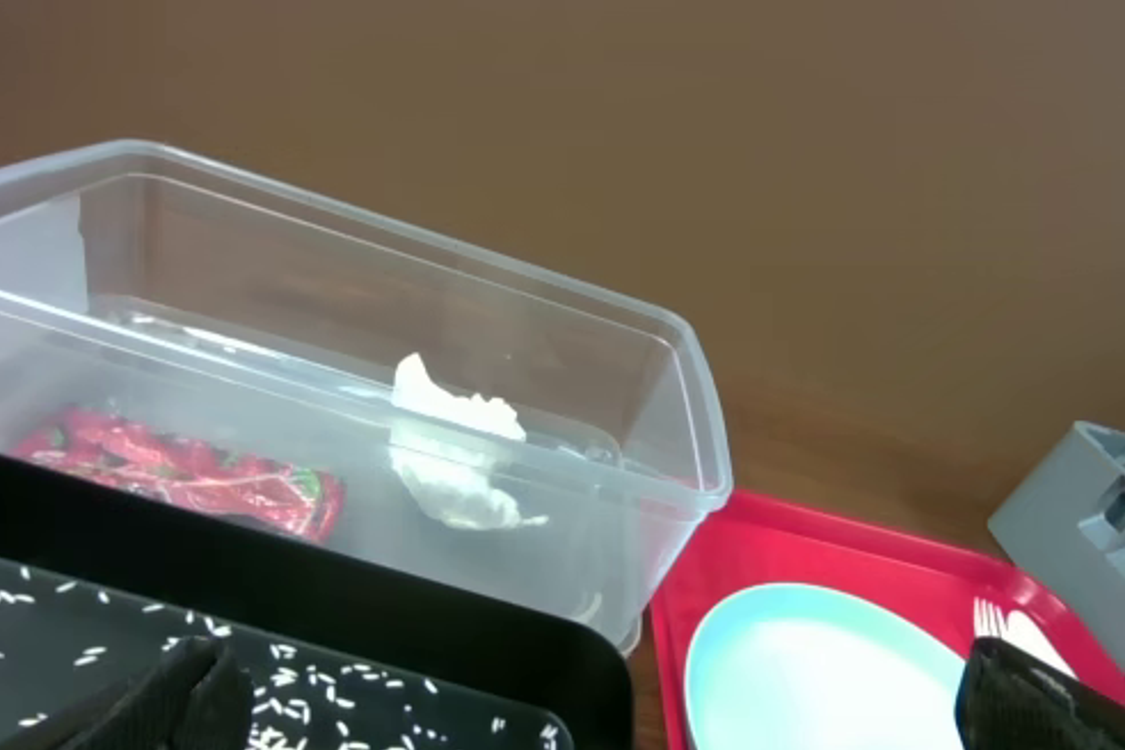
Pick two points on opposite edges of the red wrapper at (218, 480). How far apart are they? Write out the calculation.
Actual size ≈ 12.7 cm
Edges: (36, 431), (337, 512)
Apparent size = √((337 − 36)² + (512 − 431)²) = 312 px
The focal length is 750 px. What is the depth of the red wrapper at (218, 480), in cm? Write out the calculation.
Depth = focal length × actual size / apparent size = 750 × 12.7 / 312 = 30.5 cm
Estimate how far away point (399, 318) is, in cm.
42.5
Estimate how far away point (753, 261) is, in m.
0.60
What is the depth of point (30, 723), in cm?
22.7
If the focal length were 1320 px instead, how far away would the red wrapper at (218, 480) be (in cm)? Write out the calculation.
Depth = focal length × actual size / apparent size = 1320 × 12.7 / 312 = 53.7 cm
